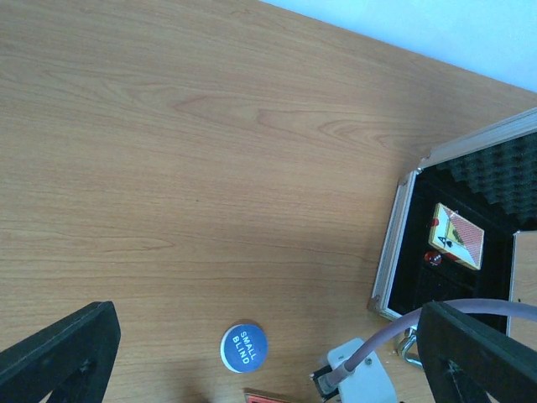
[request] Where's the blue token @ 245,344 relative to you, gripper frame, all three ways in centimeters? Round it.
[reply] left: 2, down: 20 and forward: 17
